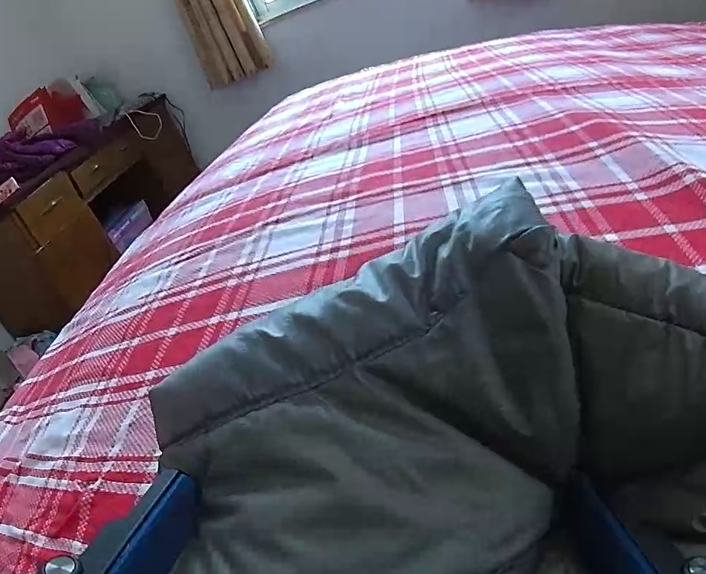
distance from the wooden desk at (63, 215) to the grey puffer jacket at (446, 438)? Use centimetres. Roughly is fine.

approx. 166 centimetres

From this vantage point, how far off is the wooden desk at (63, 215)? Use centimetres. Roughly is fine.

approx. 135 centimetres

Along the viewing direction, how far away is the grey puffer jacket at (446, 438)? Use centimetres. Roughly is fine.

approx. 10 centimetres

What's the depth to pixel (565, 306)? Use centimetres. Roughly is fine.

approx. 10 centimetres

What's the camera's distance to pixel (355, 451)? Use centimetres. Roughly is fine.

approx. 10 centimetres

